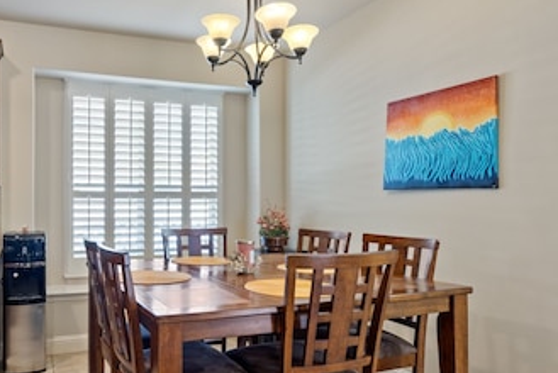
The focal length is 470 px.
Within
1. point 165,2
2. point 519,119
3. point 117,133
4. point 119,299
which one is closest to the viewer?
point 119,299

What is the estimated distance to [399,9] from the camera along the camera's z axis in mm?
3457

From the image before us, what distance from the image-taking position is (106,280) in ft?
5.65

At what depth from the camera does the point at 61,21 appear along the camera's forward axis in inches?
137

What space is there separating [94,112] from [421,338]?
3.03 meters

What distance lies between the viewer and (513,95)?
2.81 m

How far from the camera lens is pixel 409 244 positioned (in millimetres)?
2550

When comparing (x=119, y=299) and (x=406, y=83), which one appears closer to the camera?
(x=119, y=299)

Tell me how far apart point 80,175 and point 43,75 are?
882 millimetres

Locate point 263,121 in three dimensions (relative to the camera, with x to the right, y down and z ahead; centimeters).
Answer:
(-18, -60, 450)

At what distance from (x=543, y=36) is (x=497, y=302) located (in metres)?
1.37

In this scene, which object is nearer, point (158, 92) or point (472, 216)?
point (472, 216)

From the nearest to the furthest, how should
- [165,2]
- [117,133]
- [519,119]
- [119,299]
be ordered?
[119,299], [519,119], [165,2], [117,133]

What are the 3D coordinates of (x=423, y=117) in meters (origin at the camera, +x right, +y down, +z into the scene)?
(0.85, -0.42, 3.24)

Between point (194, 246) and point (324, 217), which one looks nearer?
point (194, 246)

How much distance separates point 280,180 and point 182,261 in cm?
196

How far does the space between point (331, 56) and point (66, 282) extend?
9.46 feet

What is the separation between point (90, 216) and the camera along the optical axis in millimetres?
3846

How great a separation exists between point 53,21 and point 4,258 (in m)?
1.87

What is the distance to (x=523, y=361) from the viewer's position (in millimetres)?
2701

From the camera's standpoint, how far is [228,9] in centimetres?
350

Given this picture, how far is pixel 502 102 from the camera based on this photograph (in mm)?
2854

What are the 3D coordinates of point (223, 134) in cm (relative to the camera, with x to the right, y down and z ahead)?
(-56, -49, 453)
